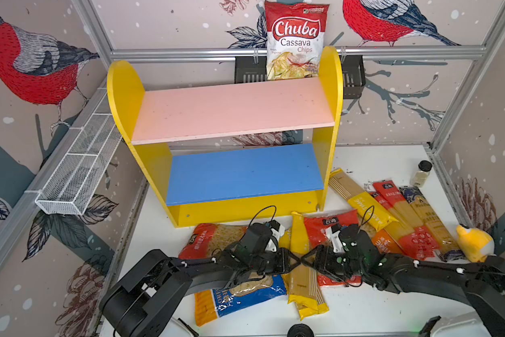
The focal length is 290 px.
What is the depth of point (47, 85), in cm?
73.1
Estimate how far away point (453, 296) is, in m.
0.514
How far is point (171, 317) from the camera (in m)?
0.475
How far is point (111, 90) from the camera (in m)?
0.628
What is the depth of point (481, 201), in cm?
99.9
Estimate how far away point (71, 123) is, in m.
0.798
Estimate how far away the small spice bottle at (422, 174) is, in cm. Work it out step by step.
Edge pixels: (414, 186), (429, 161)
Physical size ≈ 10.5 cm
Apparent size = √((429 - 414)² + (186 - 161)²) = 29 px
Distance = focal length × physical size / apparent size = 290 × 10.5 / 29 = 105.0 cm
